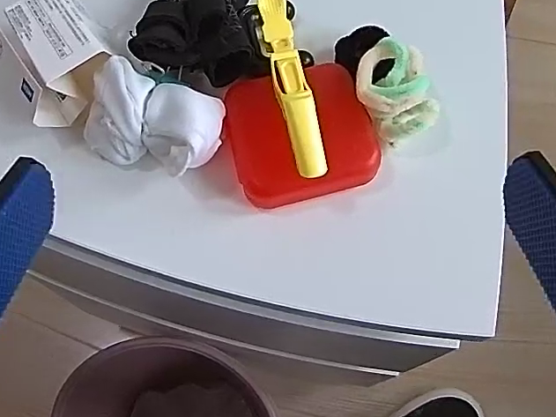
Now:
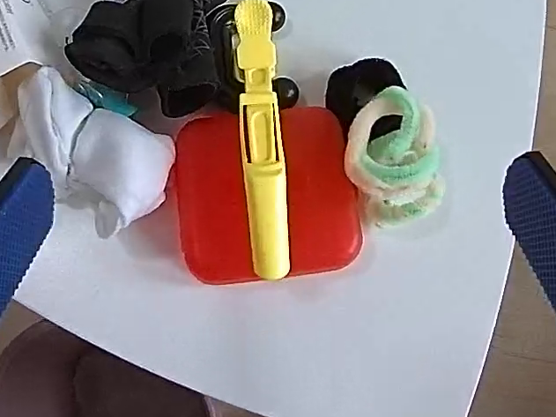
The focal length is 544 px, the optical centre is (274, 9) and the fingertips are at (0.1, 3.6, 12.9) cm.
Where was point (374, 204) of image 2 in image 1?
[386, 126]
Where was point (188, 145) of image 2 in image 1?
[234, 101]
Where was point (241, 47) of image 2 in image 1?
[266, 26]
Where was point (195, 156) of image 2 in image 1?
[240, 108]
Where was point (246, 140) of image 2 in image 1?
[280, 82]
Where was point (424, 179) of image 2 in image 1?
[420, 95]
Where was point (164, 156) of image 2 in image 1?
[217, 109]
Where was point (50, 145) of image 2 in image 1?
[127, 109]
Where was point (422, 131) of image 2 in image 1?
[412, 63]
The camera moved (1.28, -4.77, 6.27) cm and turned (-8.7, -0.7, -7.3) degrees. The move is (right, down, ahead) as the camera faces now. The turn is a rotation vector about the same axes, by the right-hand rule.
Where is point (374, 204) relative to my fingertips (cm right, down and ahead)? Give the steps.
Match in image 1: (386, 126)
Lens distortion: significant, but it mostly cancels in the depth
With the camera's turn undone = (386, 126) rotated by (8.7, 0.7, 7.3) degrees = (380, 55)
Disparity in y = 55 - 204 = -149 px
Pixels from centre = 55 - 9 = 46 px
Depth = (focal length * move down - pixels from centre * move ahead) / disparity = (544 * (-4.77) - 46 * 6.27) / (-149) = (-2594.88 - 288.42) / (-149) = -2883.3 / (-149) = 19.4 cm
Right of the camera ≈ 3.8 cm
Down from the camera ≈ 7.3 cm
Offset = (right, down, depth) - fingertips = (3.8, 7.3, 19.4) - (0.1, 3.6, 12.9) = (3.7, 3.7, 6.5) cm
Between the fingers? no
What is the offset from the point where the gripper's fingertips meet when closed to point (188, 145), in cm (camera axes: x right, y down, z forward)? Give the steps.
Match in image 1: (234, 101)
Lens distortion: small
With the camera's turn undone = (234, 101) rotated by (8.7, 0.7, 7.3) degrees = (235, 12)
Disparity in y = 12 - 145 = -133 px
Pixels from centre = 12 - 9 = 3 px
Depth = (focal length * move down - pixels from centre * move ahead) / disparity = (544 * (-4.77) - 3 * 6.27) / (-133) = (-2594.88 - 18.81) / (-133) = -2613.69 / (-133) = 19.7 cm
Right of the camera = (x - centre x) * depth / focal length = (188 - 274) * 19.7 / 544 = -3.1 cm
Down from the camera = (y - centre y) * depth / focal length = (145 - 9) * 19.7 / 544 = 4.9 cm
Offset = (right, down, depth) - fingertips = (-3.1, 4.9, 19.7) - (0.1, 3.6, 12.9) = (-3.2, 1.3, 6.8) cm
Between the fingers? no
